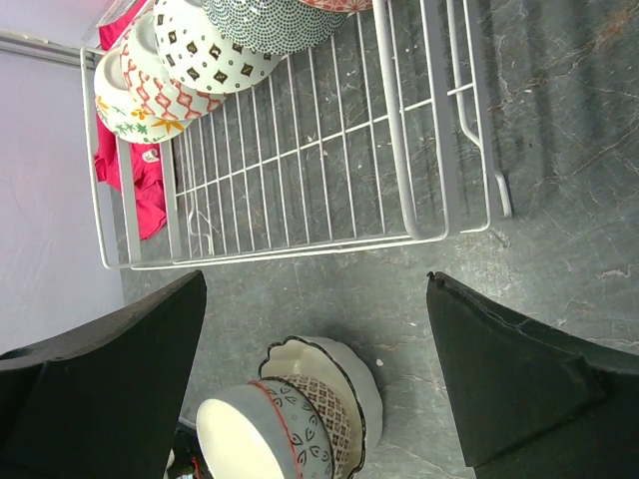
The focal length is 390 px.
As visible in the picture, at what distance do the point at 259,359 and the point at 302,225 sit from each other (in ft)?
0.622

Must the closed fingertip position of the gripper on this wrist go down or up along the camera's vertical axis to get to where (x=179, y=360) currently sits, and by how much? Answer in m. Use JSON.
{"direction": "down", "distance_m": 0.021}

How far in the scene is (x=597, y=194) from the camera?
0.230 meters

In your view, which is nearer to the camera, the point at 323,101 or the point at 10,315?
the point at 323,101

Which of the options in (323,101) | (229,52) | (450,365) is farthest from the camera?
(323,101)

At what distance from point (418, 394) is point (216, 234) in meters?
0.329

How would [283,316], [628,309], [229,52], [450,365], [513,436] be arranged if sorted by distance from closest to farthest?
[513,436] < [450,365] < [628,309] < [229,52] < [283,316]

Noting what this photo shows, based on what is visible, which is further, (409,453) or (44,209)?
(44,209)

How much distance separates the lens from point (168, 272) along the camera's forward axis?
0.639 m

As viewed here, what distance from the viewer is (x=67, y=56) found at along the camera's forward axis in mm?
804

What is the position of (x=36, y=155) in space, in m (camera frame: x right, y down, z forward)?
(-0.558, -0.169, 0.761)

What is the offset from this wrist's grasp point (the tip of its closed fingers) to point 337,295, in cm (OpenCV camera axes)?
(2.0, 3.7, 23.3)

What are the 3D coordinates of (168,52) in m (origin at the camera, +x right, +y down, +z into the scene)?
(-0.123, -0.153, 0.315)

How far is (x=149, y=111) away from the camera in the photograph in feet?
1.271

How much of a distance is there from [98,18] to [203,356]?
0.641 metres

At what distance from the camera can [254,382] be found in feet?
1.089

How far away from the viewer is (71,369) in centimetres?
6.9

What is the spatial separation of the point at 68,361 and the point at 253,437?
25.2 centimetres

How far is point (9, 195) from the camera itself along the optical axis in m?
0.728

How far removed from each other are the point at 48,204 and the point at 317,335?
26.43 inches

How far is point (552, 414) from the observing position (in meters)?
0.070

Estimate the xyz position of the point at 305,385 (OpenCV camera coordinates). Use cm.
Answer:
(-1.2, 12.5, 33.5)

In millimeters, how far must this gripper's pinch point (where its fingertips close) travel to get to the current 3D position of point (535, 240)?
180

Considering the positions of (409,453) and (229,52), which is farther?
(409,453)

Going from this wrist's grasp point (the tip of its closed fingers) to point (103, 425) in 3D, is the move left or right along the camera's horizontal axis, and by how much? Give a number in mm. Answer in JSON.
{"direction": "left", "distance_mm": 42}

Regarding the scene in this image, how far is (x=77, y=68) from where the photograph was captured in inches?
32.47

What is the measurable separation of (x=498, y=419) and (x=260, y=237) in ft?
1.276
